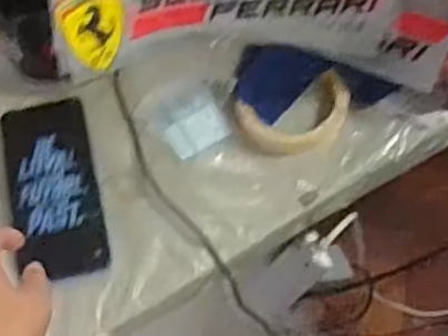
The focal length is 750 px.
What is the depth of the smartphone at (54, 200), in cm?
63.2
